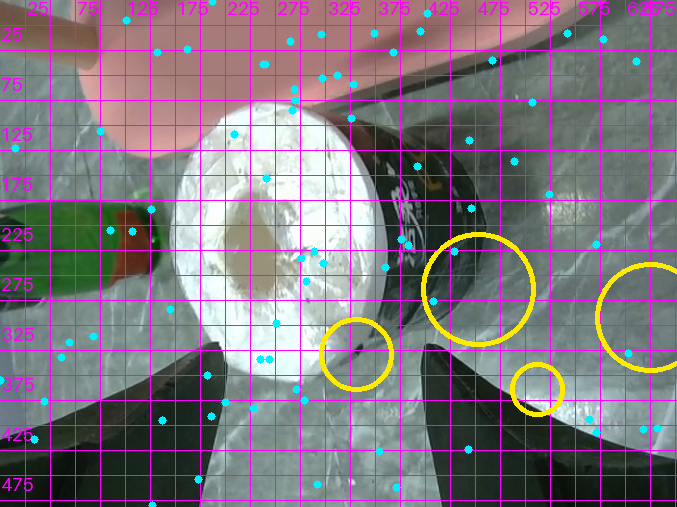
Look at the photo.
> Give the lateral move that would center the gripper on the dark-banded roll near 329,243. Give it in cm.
0.2 centimetres right
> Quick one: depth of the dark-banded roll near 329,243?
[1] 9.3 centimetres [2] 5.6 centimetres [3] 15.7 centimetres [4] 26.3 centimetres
[3] 15.7 centimetres
